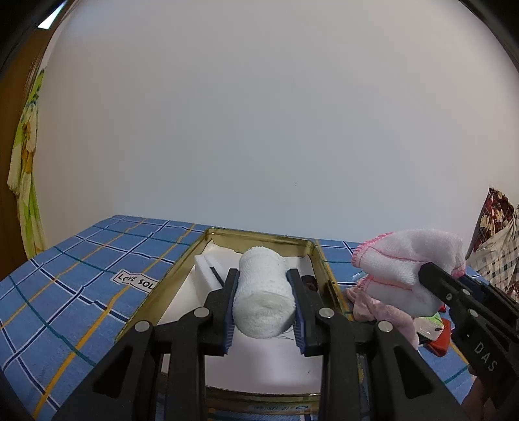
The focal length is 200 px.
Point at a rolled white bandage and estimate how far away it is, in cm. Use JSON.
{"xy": [263, 300], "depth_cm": 8.5}
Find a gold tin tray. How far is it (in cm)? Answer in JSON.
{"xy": [319, 256], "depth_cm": 29.8}
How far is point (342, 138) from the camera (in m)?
0.42
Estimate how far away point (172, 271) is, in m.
0.22
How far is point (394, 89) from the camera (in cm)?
35.1
